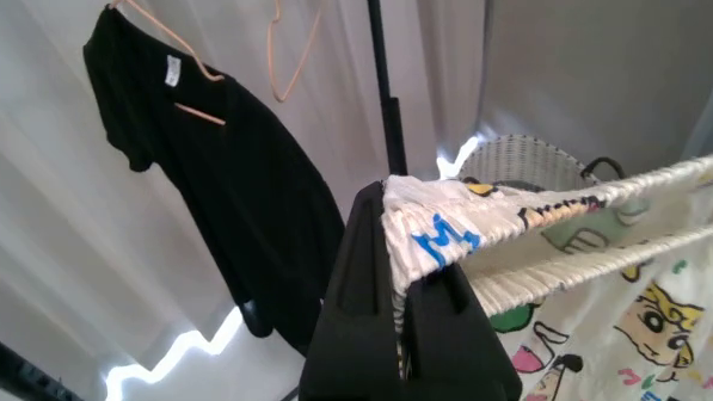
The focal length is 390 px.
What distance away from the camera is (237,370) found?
1.100 metres

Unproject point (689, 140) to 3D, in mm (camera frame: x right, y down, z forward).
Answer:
(1071, -194, 1240)

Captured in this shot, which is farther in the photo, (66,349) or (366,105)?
(366,105)

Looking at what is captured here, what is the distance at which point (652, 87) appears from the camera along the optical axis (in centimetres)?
124.9

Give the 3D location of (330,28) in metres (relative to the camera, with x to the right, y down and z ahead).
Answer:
(-0.072, -0.474, 1.064)

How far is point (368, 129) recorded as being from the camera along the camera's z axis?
1.343 m

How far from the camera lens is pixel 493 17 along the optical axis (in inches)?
57.97

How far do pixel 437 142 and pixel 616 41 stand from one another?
0.681m

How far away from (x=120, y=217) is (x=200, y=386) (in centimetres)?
52.8

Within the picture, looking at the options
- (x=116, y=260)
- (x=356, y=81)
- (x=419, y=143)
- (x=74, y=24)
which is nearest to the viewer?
(x=74, y=24)

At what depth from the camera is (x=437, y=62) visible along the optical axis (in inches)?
54.29

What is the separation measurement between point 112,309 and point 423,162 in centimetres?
117.9

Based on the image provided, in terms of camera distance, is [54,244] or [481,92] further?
[481,92]

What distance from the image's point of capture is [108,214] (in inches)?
35.04

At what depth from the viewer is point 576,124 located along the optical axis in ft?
4.845

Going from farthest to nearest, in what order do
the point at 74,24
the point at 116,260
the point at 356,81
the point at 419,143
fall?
the point at 419,143, the point at 356,81, the point at 116,260, the point at 74,24

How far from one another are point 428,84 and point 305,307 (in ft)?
3.296

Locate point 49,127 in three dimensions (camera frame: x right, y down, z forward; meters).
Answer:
(-0.600, -0.144, 0.742)

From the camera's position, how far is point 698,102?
1.180 meters

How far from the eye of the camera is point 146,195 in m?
0.924

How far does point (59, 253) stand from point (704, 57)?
179.4cm

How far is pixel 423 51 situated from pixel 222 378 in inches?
47.41

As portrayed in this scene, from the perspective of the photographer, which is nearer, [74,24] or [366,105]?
[74,24]
